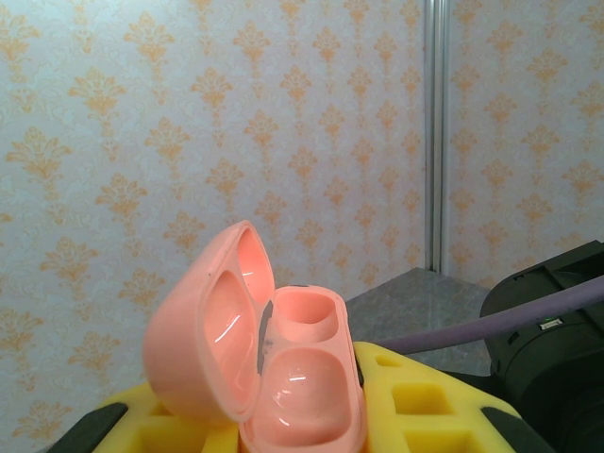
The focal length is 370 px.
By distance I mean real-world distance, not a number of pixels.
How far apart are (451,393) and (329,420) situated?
2.2cm

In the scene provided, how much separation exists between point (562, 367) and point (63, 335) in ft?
1.636

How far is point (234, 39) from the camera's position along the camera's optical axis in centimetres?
51.1

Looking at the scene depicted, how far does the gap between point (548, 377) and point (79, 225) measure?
46.7cm

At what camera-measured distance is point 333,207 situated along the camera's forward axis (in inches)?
26.62

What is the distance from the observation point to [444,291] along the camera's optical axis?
0.738 m

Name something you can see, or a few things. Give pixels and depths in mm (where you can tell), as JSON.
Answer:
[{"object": "purple cable", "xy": [491, 327]}, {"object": "case", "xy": [302, 381], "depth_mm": 72}]

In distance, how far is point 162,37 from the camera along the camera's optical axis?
457mm

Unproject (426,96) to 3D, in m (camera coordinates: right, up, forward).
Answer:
(0.269, 0.273, 0.772)

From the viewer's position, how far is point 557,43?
0.600 metres

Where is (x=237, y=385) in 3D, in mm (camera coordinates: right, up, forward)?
(-10, -26, 62)

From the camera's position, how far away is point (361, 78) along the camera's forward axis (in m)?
0.664

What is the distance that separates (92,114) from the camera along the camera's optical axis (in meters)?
0.426

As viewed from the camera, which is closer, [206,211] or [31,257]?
[31,257]

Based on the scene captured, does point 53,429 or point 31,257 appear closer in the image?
point 31,257

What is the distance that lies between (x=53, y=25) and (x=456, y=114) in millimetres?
694

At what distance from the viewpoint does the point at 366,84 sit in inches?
26.50

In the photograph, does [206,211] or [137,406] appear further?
[206,211]
